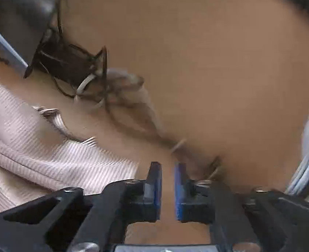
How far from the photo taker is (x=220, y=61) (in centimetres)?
36.1

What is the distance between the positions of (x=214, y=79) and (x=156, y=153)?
13.9cm

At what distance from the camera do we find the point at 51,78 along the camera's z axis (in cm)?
42.8

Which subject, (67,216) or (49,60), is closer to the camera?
(67,216)

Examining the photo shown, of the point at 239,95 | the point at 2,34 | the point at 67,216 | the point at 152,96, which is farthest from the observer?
the point at 152,96

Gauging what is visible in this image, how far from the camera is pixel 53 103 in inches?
15.62

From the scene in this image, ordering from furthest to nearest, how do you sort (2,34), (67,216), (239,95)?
1. (239,95)
2. (2,34)
3. (67,216)

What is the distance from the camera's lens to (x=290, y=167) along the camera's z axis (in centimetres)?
37.3

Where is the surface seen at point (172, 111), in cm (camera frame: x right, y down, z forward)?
(2.7, -2.3, 42.0)

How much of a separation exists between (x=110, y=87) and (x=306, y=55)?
0.888ft

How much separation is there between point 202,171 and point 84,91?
0.212m

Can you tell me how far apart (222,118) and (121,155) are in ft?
0.507

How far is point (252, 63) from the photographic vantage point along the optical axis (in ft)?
1.127

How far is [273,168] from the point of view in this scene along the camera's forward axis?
1.262ft

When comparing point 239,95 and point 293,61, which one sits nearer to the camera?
point 293,61

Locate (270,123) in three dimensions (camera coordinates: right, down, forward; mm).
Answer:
(165, -2, 363)

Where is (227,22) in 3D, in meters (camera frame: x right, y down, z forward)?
(0.096, -0.136, 0.336)

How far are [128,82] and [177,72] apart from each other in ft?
0.240

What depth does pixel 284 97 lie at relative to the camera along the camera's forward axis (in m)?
0.341

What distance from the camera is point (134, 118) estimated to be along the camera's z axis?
432 millimetres

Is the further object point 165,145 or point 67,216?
point 165,145

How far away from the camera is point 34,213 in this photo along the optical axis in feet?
0.245

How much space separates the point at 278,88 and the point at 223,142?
11.8 centimetres
